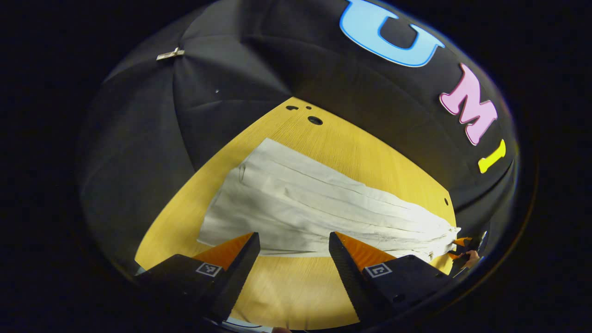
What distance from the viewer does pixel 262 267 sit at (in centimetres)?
15.2

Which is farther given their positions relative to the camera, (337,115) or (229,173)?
(337,115)

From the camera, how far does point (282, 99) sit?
0.610m

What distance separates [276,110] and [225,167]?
306 mm

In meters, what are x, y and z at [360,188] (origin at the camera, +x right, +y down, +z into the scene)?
(0.153, 0.052, 0.321)

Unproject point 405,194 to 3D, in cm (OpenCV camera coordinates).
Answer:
(36.8, 9.8, 39.2)

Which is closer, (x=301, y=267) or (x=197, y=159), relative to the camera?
(x=301, y=267)

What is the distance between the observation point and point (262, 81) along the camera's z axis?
0.500 metres

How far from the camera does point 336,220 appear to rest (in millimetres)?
241

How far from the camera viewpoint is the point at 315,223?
0.741 ft

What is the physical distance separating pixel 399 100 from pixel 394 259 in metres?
0.583

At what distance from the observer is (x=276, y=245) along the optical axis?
18.1 centimetres

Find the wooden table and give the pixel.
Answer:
[296, 286]

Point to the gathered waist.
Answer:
(444, 238)

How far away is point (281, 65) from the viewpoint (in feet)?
1.440

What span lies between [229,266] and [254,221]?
129 mm

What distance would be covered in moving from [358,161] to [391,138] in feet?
1.017

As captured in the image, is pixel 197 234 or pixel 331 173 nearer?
pixel 197 234

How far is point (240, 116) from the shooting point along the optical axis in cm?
56.0
